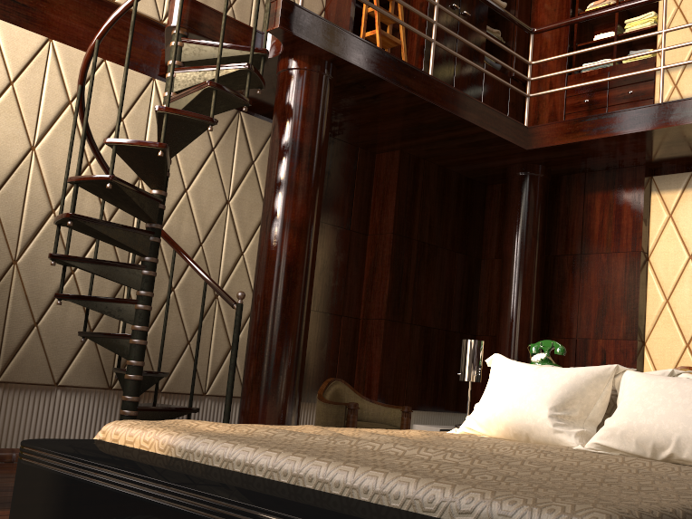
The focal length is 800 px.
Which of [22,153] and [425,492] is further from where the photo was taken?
[22,153]

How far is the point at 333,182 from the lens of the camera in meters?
5.60

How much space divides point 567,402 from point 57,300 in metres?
2.79

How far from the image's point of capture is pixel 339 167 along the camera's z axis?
222 inches

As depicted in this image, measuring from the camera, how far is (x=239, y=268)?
197 inches

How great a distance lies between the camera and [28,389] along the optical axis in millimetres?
4105

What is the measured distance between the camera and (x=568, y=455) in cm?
212

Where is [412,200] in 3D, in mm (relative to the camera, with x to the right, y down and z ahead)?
(483, -426, 5804)

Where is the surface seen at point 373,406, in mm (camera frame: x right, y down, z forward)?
(172, 910, 4969)

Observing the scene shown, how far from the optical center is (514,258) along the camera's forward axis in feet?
18.6

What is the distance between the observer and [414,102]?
4772mm

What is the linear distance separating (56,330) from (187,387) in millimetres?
853

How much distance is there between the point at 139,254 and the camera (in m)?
3.94

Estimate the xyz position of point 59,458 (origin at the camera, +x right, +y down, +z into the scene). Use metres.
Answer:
(-0.60, 0.42, 1.71)

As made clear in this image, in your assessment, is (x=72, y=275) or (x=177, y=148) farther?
(x=72, y=275)

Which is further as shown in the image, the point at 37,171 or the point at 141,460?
the point at 37,171

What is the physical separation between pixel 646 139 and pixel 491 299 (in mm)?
1802

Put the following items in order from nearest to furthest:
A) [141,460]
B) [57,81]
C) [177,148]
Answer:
[141,460]
[177,148]
[57,81]

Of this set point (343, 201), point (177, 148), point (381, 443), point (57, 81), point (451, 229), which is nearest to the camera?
point (381, 443)

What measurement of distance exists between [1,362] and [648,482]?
3317mm

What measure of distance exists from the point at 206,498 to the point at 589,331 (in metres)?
4.66

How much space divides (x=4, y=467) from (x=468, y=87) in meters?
4.04

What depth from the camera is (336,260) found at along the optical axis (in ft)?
18.3
